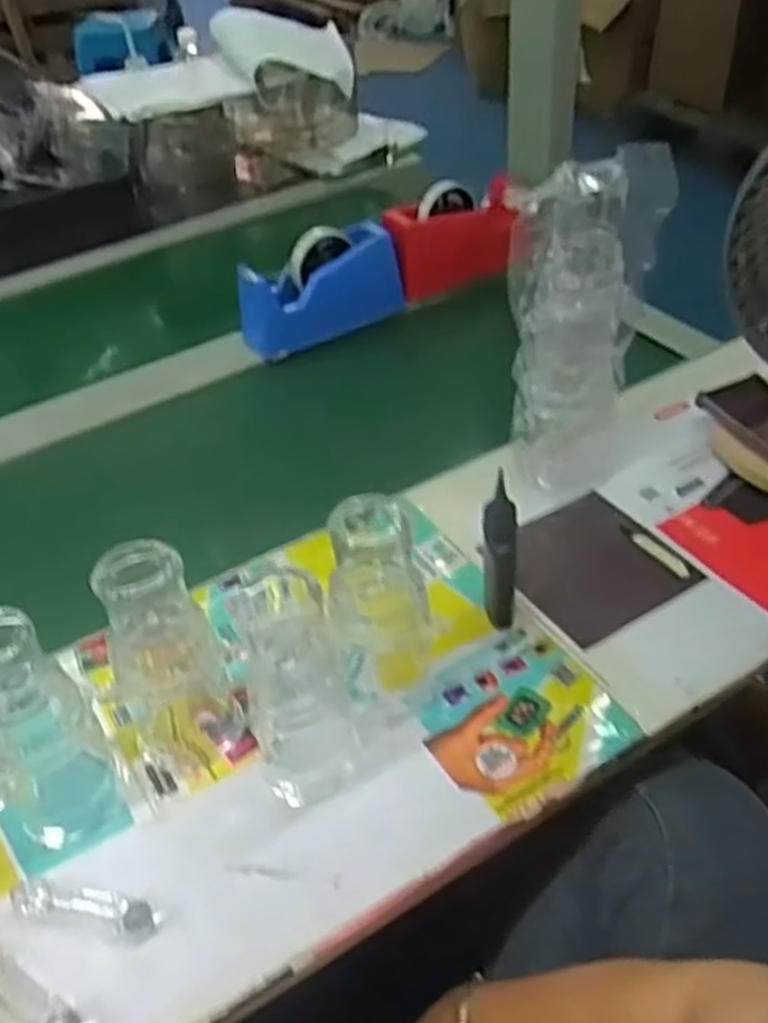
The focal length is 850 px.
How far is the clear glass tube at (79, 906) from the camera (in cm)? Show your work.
Opposite edges: (10, 893), (159, 924)
Physical size ≈ 9.9 cm
Size in the image = √((159 − 10)² + (924 − 893)²) = 152 px
Distance = focal length × physical size ÷ size in the image = 850 × 9.9 ÷ 152 = 55.4 cm
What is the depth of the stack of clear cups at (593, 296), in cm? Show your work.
Opposite edges: (635, 142), (544, 492)
Physical size ≈ 31.6 cm
Size in the image = √((635 − 544)² + (492 − 142)²) = 362 px
Distance = focal length × physical size ÷ size in the image = 850 × 31.6 ÷ 362 = 74.2 cm
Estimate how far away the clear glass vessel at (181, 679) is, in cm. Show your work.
Opposite edges: (126, 541), (206, 782)
Physical size ≈ 17.6 cm
Size in the image = √((206 − 126)² + (782 − 541)²) = 254 px
Distance = focal length × physical size ÷ size in the image = 850 × 17.6 ÷ 254 = 58.9 cm
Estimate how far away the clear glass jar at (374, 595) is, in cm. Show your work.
Opposite edges: (357, 494), (403, 697)
Physical size ≈ 15.1 cm
Size in the image = √((403 − 357)² + (697 − 494)²) = 208 px
Distance = focal length × physical size ÷ size in the image = 850 × 15.1 ÷ 208 = 61.7 cm
